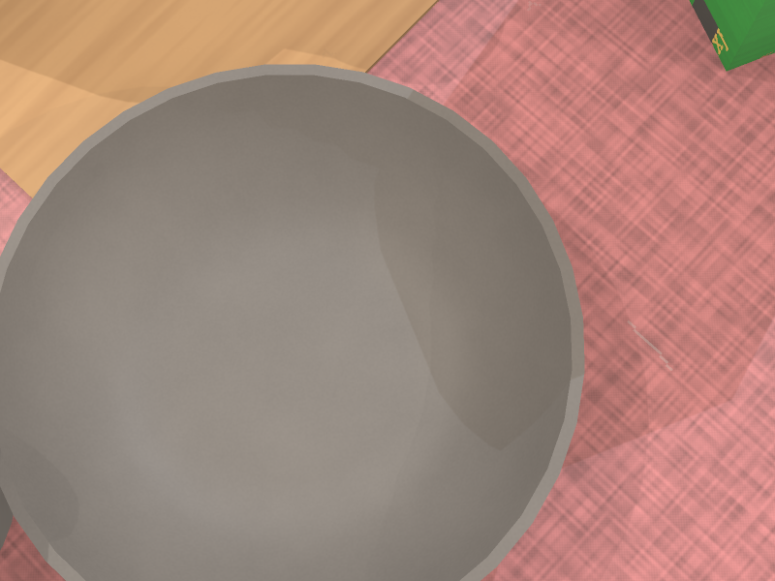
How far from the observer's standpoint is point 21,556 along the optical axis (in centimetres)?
29.9

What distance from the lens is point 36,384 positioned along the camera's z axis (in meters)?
0.288

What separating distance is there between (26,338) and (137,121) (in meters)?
0.061

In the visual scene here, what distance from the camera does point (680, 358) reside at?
0.306 metres

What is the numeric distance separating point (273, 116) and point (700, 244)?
0.395ft

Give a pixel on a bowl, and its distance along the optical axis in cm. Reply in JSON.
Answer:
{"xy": [285, 340], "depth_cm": 30.6}

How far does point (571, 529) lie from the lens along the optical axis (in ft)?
0.970

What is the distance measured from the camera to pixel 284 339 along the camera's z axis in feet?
1.003

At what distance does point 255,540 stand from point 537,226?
10.5cm

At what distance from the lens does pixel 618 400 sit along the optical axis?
304mm

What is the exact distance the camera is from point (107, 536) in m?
0.278

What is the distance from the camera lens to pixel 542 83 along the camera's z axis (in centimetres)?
32.8

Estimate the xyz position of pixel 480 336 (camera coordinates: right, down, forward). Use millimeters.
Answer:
(24, 12, 298)

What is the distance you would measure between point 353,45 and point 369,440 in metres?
0.115

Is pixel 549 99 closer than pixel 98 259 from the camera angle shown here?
No

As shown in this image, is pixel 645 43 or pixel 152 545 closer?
pixel 152 545

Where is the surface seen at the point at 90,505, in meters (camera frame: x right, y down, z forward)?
(-0.073, 0.053, 0.282)
